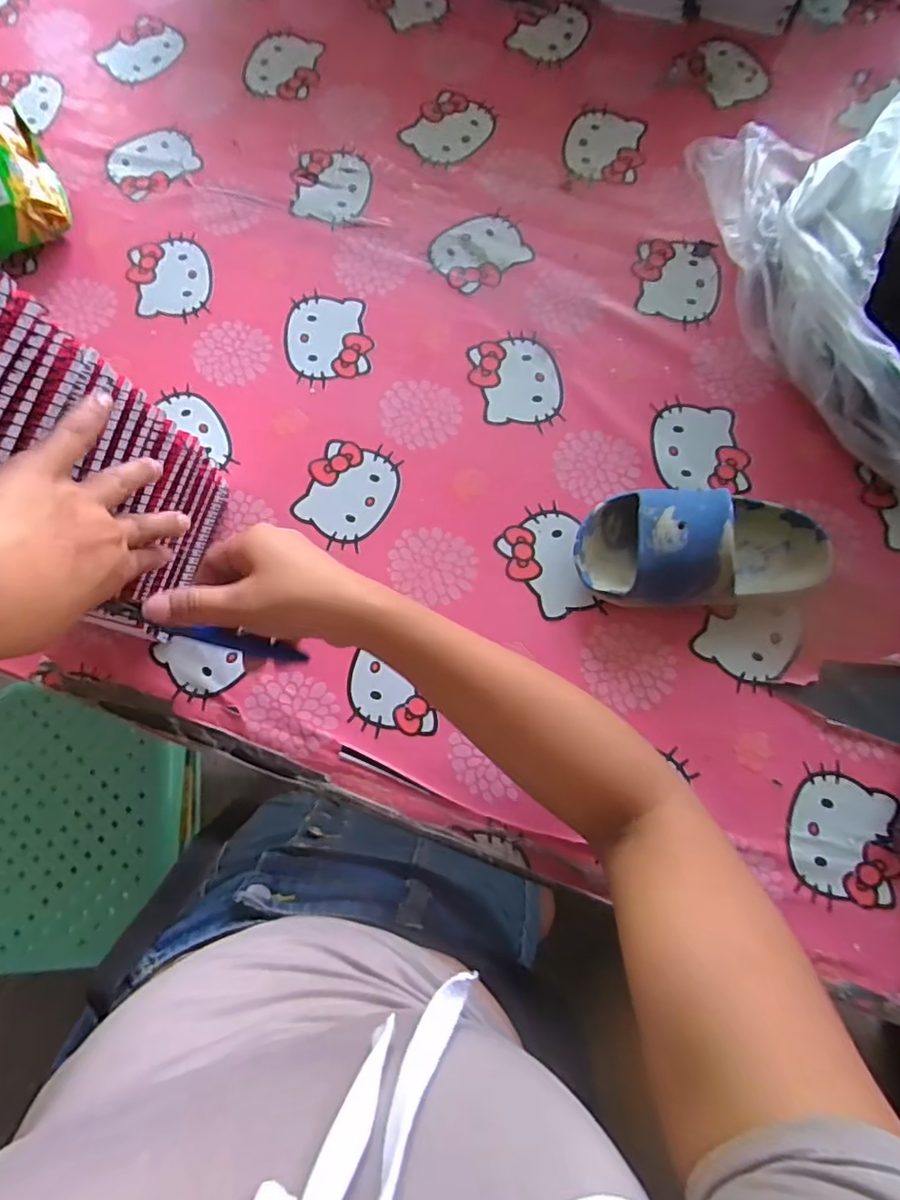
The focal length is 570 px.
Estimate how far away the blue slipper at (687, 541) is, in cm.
40.5
